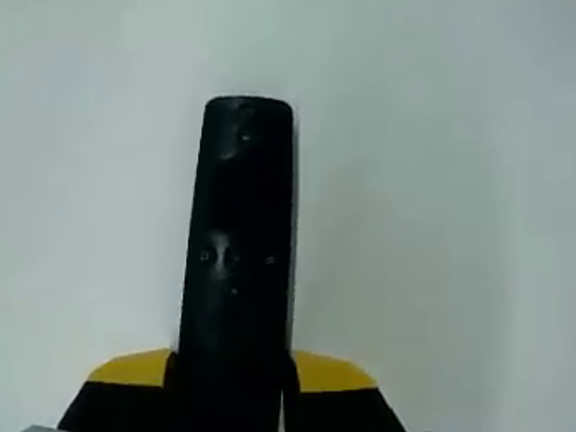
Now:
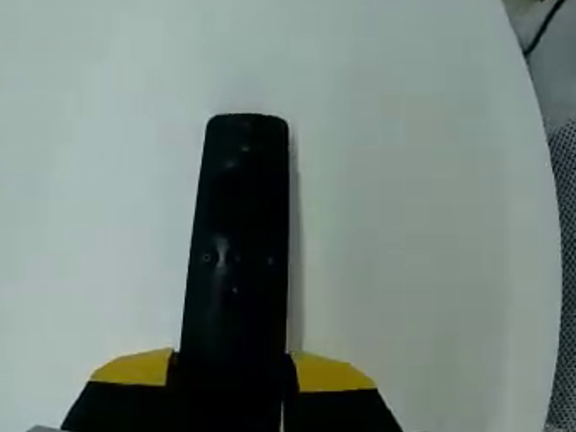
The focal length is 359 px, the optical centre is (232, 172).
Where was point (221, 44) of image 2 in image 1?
[474, 100]
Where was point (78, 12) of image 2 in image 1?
[316, 34]
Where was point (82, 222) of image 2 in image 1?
[397, 289]
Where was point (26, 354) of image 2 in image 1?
out of view
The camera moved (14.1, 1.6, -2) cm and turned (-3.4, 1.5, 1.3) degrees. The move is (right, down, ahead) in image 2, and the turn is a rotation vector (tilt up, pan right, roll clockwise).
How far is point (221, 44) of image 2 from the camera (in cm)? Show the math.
In image 1: (474, 100)
Lens distortion: too large to triangulate
Estimated depth ≈ 19.2 cm
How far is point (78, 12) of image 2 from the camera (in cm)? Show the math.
In image 1: (316, 34)
Lens distortion: too large to triangulate
Estimated depth ≈ 20.3 cm
